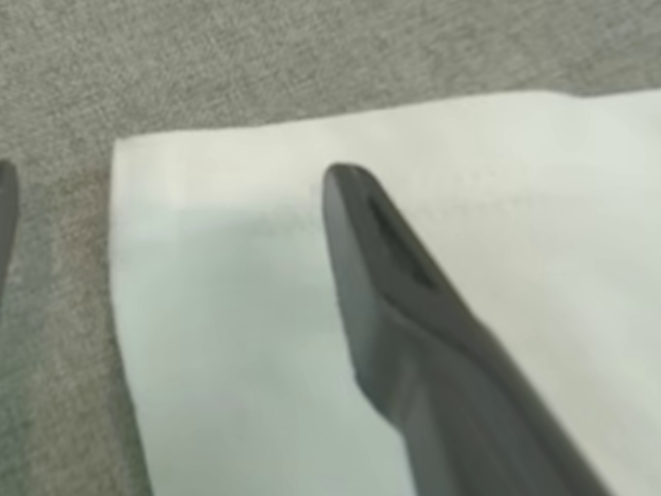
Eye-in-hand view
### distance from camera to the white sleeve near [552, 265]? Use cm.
12.8

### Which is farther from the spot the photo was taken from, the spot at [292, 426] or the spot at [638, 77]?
spot at [638, 77]

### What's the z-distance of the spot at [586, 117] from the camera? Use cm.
13.4

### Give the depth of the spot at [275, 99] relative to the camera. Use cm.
12.3

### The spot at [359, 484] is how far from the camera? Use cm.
11.6

